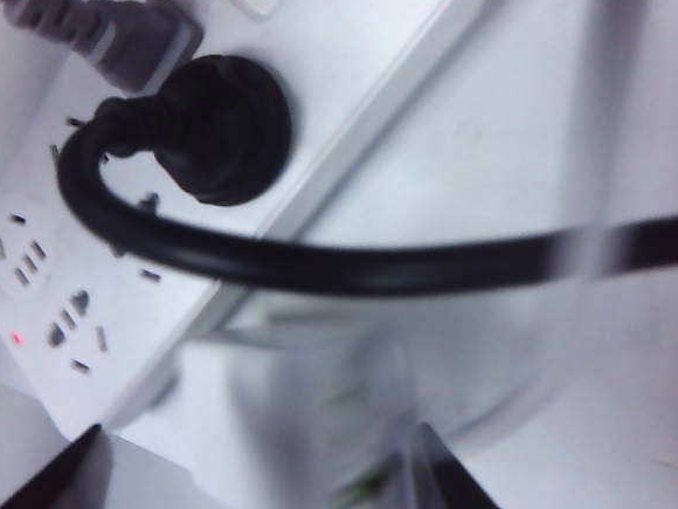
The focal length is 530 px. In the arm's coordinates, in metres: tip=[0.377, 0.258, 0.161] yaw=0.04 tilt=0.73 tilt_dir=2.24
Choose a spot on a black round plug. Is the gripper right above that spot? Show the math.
Black round plug: at (216, 130)
Where the gripper would land: (260, 433)
Error right in the image: about -0.027 m
Error up in the image: about 0.060 m
Image right, in the arm's axes = (cos(yaw), sin(yaw)) = (cos(0.04), sin(0.04)) = (0.999, 0.040)
Image up, in the arm's axes = (-sin(yaw), cos(yaw)) = (-0.040, 0.999)
Move = error right * image right + error up * image up = -0.027 * (0.999, 0.040) + 0.060 * (-0.040, 0.999) = (-0.029, 0.059) m
Goal = tip + move = (0.377, 0.258) + (-0.029, 0.059) = (0.348, 0.317) m
Length of the move = sqrt((-0.029)^2 + 0.059^2) = 0.066 m
Lined up (within 0.02 m)? 0.066 >= 0.02, so no
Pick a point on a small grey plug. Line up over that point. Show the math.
Small grey plug: at (105, 35)
Where the gripper would land: (260, 433)
Error right in the image: about -0.054 m
Error up in the image: about 0.084 m
Image right, in the arm's axes = (cos(yaw), sin(yaw)) = (cos(0.04), sin(0.04)) = (0.999, 0.040)
Image up, in the arm's axes = (-sin(yaw), cos(yaw)) = (-0.040, 0.999)
Move = error right * image right + error up * image up = -0.054 * (0.999, 0.040) + 0.084 * (-0.040, 0.999) = (-0.057, 0.082) m
Goal = tip + move = (0.377, 0.258) + (-0.057, 0.082) = (0.320, 0.340) m
Length of the move = sqrt((-0.057)^2 + 0.082^2) = 0.100 m
Lined up before the move (within 0.02 m)? 0.100 >= 0.02, so no
